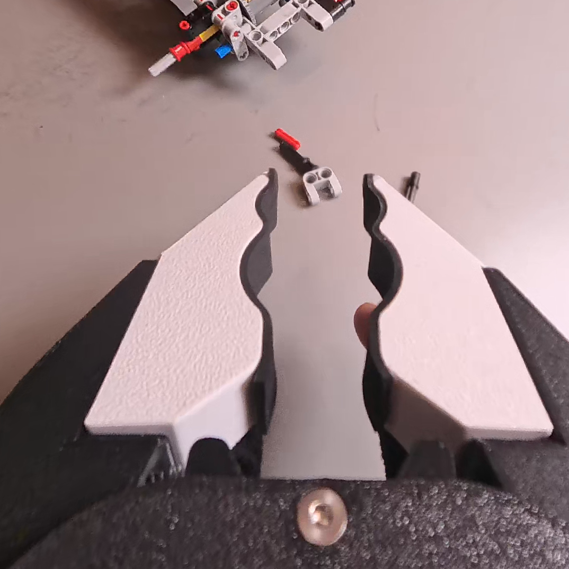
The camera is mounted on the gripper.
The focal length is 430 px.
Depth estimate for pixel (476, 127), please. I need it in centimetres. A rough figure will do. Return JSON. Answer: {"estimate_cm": 22}
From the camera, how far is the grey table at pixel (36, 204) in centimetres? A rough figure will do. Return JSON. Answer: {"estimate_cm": 21}
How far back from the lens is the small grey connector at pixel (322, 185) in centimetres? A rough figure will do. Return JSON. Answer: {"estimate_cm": 21}
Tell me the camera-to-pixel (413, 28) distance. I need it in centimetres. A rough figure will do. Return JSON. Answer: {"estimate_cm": 24}
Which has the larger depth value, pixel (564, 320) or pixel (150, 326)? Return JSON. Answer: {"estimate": "pixel (564, 320)"}
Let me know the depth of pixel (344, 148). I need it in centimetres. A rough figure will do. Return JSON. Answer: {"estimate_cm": 22}
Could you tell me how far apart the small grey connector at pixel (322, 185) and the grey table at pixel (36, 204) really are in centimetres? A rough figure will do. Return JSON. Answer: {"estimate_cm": 14}
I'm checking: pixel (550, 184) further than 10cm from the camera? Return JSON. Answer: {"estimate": true}
